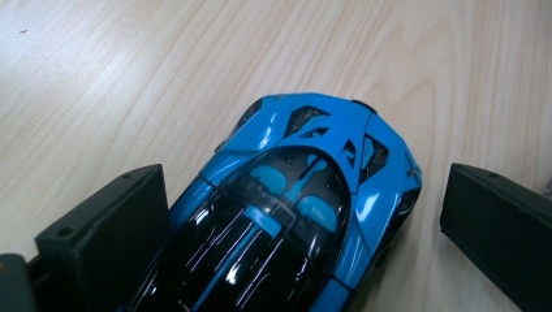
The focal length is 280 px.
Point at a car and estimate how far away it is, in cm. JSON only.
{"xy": [290, 211], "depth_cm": 8.7}
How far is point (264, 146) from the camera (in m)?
0.099
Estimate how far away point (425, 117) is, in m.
0.127
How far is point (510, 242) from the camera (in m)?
0.068
